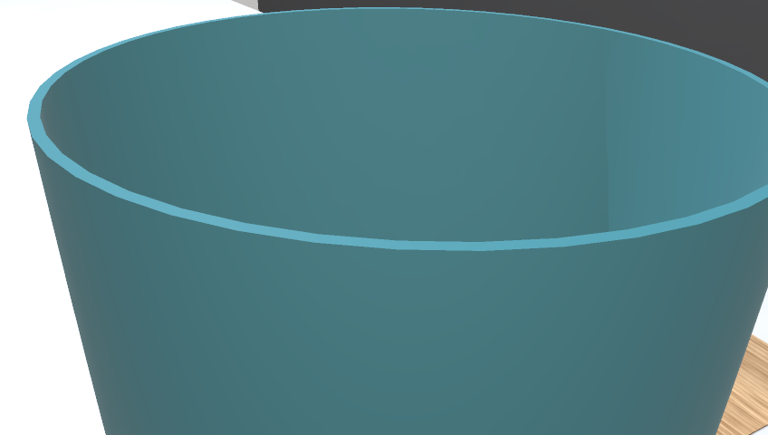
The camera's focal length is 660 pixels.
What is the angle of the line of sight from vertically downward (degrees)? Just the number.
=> 62
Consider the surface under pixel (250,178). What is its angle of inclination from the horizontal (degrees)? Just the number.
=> 90
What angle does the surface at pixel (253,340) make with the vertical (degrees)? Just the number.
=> 0
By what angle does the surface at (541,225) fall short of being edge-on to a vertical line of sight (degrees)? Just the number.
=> 1
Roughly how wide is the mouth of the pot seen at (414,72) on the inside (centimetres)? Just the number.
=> 24
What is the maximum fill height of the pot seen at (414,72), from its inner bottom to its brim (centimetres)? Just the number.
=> 19
